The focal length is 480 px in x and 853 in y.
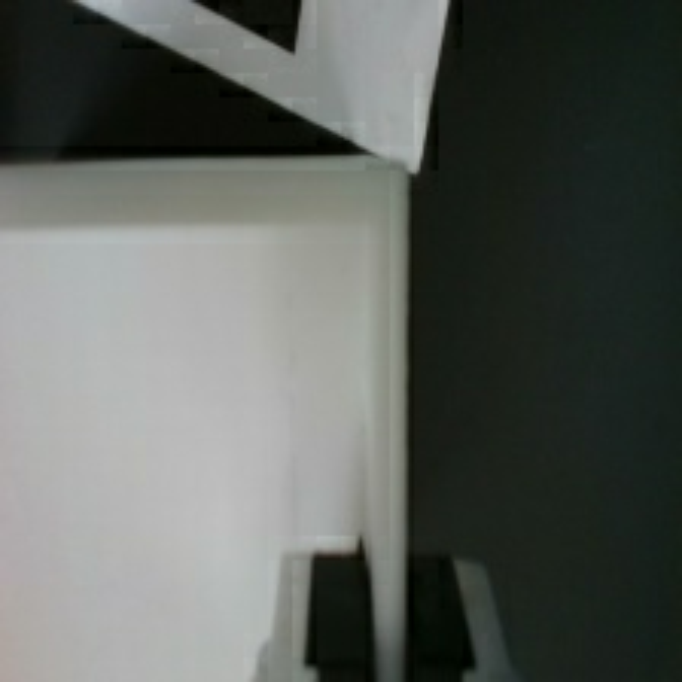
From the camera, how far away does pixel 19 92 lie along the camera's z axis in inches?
6.78

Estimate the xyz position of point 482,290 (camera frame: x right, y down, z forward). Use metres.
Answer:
(0.053, -0.010, 0.186)

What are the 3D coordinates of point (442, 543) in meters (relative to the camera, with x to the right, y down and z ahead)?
(0.040, 0.048, 0.197)

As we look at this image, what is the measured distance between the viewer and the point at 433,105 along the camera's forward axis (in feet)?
0.585

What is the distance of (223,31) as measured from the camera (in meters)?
0.173

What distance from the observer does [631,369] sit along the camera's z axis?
0.191 meters

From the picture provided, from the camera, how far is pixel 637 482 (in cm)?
19.6

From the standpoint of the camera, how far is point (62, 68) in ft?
0.566

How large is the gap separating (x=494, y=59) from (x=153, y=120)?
0.125 metres

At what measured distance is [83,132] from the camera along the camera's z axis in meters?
0.175

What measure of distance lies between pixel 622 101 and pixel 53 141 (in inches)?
8.27

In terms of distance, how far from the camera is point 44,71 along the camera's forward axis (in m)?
0.172

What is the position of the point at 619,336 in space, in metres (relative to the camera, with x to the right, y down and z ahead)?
(0.107, 0.000, 0.190)

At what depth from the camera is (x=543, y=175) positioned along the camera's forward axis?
0.182 metres

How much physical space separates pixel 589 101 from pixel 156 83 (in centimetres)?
15.9

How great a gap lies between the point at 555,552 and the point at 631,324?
2.34 inches

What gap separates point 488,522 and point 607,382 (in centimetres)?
5.6
